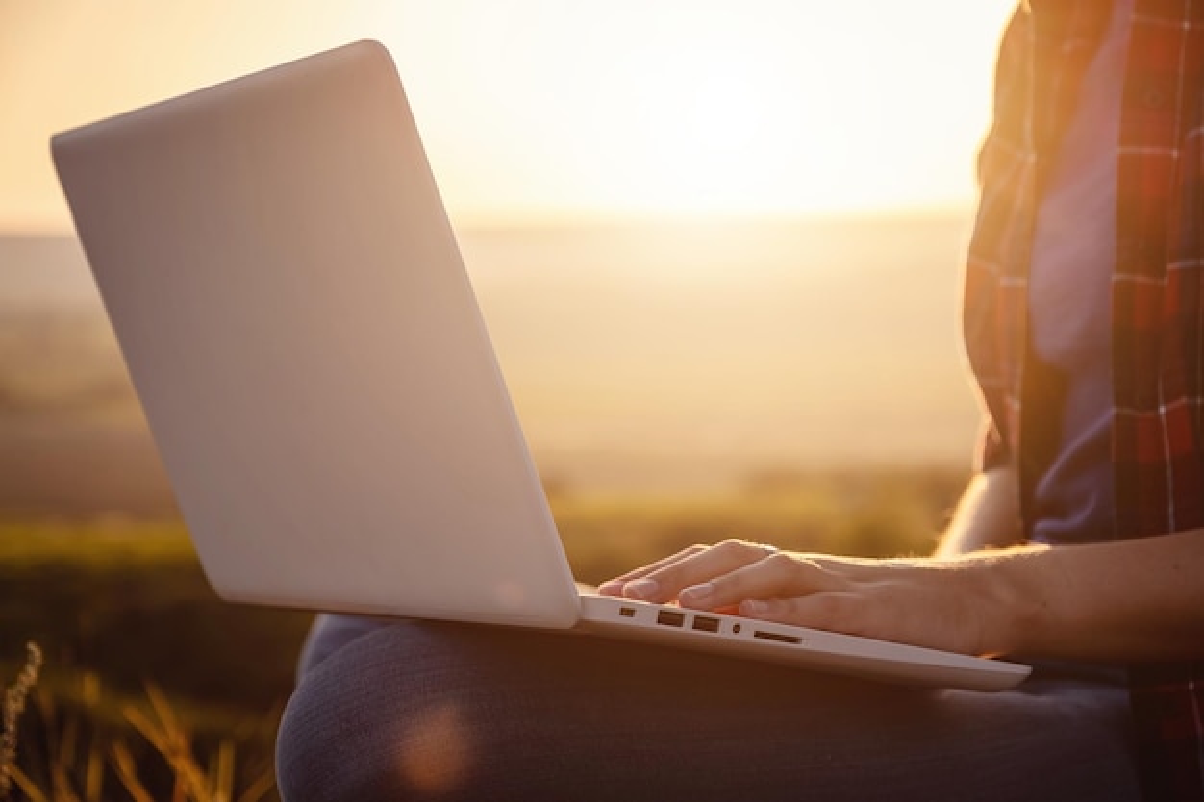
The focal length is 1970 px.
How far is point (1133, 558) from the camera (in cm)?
85.7
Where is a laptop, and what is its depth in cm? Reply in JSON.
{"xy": [352, 374], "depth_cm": 78.3}
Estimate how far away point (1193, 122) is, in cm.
95.0
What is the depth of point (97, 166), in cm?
86.9
